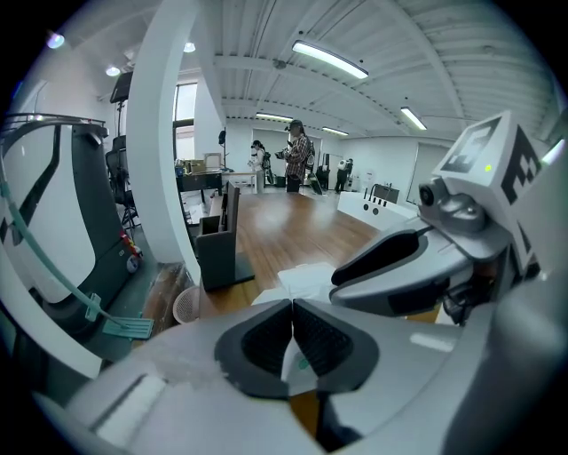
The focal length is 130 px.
Operator: which is nearer, the surface at (321, 252) or the surface at (278, 286)
Answer in a sentence.
Robot: The surface at (321, 252) and the surface at (278, 286) differ in depth, and the closer of them is the surface at (278, 286).
Operator: Tell which is farther away: the surface at (184, 156) or the surface at (352, 231). Answer in a sentence.
Robot: Looking at the surface at (184, 156) and the surface at (352, 231), the one further back is the surface at (184, 156).
Operator: What's the range from the camera to the surface at (194, 162)? Roughly is fine. Answer in a sentence.
Robot: The surface at (194, 162) lies at roughly 3964 millimeters from the camera.
Operator: From the camera's point of view, which is nearer: the surface at (299, 230) or the surface at (369, 115)? Answer in a sentence.
Robot: Between the surface at (299, 230) and the surface at (369, 115), the one closer to the camera is the surface at (299, 230).
Operator: Estimate, in the real 3D scene, the distance from the surface at (194, 162) to the surface at (321, 252). Roughly is fine. Answer in a sentence.
Robot: The distance from the surface at (194, 162) to the surface at (321, 252) is 5571 millimeters.
